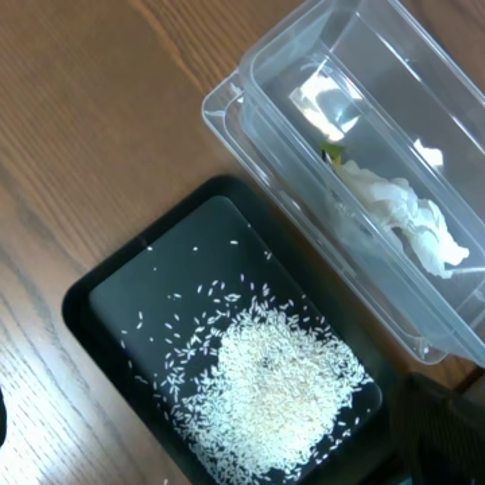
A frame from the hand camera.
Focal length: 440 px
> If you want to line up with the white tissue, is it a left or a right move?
right
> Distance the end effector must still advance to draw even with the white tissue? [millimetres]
263 millimeters
